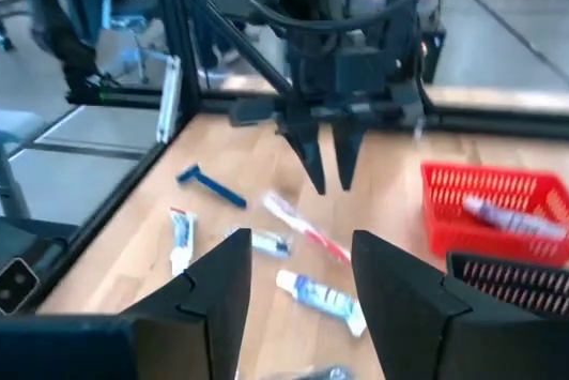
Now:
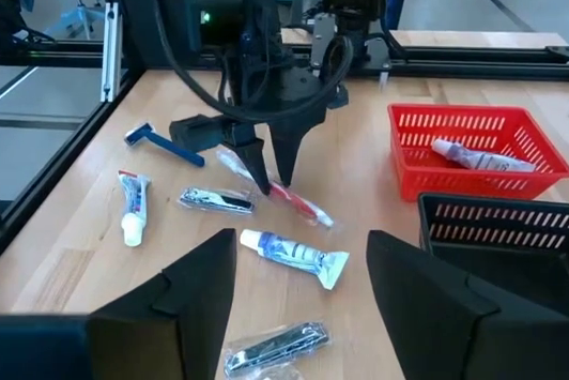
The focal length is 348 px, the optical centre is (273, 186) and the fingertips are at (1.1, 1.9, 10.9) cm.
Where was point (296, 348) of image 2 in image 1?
out of view
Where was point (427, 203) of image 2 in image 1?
[455, 260]
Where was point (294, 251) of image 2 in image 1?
[326, 295]
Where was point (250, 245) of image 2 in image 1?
[286, 287]
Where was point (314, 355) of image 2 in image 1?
out of view
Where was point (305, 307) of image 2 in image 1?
[334, 351]
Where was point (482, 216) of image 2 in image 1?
[510, 277]
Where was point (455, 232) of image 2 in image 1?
[483, 289]
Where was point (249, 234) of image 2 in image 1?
[285, 276]
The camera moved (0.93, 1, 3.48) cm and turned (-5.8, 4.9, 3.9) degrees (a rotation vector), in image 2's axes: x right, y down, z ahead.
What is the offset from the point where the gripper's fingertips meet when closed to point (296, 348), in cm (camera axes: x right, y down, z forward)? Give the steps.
Same point in image 1: out of view, so can't triangulate
Depth by eye ≈ 26.1 cm
Right of the camera = (x - centre x) * depth / focal length = (296 - 273) * 26.1 / 348 = 1.7 cm
Down from the camera = (y - centre y) * depth / focal length = (348 - 186) * 26.1 / 348 = 12.2 cm
From the fingertips = (right, down, depth) - fingertips = (1.7, 12.2, 26.1) - (1.1, 1.9, 10.9) = (0.6, 10.3, 15.2) cm
Would the fingertips close on that exact spot? no
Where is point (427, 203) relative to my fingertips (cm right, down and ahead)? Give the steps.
Same point in image 1: (455, 260)
Lens distortion: small
With the camera's turn undone = (455, 260) rotated by (5.8, -4.9, -3.9) degrees = (420, 211)
Parallax in y = 211 - 203 = 8 px, too small to triangulate
Depth by eye ≈ 30.3 cm
Right of the camera ≈ 13.5 cm
Down from the camera ≈ 1.6 cm
From the fingertips = (right, down, depth) - fingertips = (13.5, 1.6, 30.3) - (1.1, 1.9, 10.9) = (12.4, -0.3, 19.4) cm
Would the fingertips close on that exact spot? no
